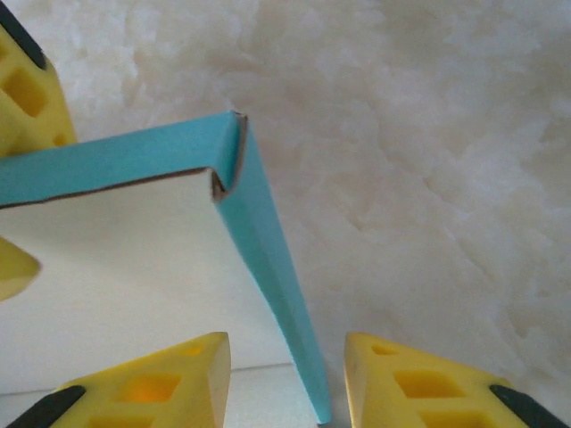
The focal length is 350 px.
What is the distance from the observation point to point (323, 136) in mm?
208

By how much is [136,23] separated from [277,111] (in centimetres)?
14.9

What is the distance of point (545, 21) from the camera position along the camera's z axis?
0.682ft

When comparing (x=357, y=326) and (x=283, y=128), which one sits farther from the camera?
(x=283, y=128)

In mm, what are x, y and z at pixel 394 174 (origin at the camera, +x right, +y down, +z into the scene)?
(60, -24, 192)

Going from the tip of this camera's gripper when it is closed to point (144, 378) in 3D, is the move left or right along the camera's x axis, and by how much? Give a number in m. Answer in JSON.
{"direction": "left", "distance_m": 0.029}

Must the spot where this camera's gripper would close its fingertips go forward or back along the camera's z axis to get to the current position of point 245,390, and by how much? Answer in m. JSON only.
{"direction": "forward", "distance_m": 0.074}

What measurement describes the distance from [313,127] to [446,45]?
98 mm

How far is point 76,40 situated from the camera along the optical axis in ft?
0.91

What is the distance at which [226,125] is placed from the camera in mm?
74

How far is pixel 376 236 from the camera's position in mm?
182

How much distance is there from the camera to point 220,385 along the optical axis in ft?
0.27

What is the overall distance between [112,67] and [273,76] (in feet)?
0.41

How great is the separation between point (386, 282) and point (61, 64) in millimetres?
288

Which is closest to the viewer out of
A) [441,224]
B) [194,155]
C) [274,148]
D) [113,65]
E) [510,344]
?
[194,155]

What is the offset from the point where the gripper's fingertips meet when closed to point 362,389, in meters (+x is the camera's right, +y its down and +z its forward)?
(0.016, 0.002, -0.017)

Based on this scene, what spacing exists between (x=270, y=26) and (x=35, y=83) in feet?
0.63

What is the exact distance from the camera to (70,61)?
0.27 metres

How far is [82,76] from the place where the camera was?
261 millimetres

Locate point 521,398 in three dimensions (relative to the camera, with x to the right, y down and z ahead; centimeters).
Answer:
(4.1, 3.1, 6.0)

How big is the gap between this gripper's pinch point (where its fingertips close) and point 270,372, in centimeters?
8.5

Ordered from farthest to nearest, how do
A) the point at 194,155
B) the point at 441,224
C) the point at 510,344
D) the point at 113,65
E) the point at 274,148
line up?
1. the point at 113,65
2. the point at 274,148
3. the point at 441,224
4. the point at 510,344
5. the point at 194,155

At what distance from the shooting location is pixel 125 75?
254mm

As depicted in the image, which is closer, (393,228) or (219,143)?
(219,143)

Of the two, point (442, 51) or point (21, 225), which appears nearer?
point (21, 225)

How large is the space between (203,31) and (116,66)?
70 millimetres

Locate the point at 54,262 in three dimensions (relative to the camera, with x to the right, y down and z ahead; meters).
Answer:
(-0.057, 0.011, 0.086)
